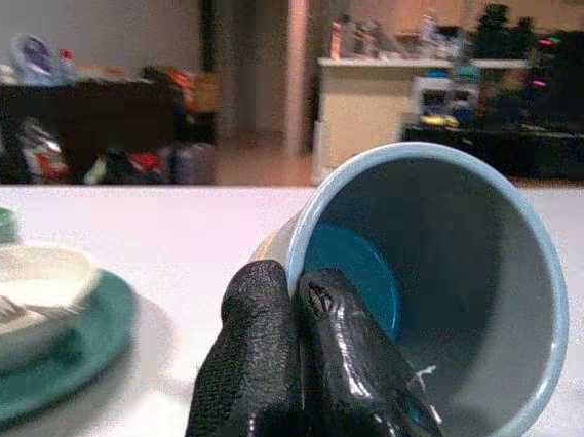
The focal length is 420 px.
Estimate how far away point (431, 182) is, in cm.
11.7
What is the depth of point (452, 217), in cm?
12.9
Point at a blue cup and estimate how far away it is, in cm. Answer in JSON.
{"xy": [439, 308], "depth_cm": 14.4}
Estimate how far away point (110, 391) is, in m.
0.309
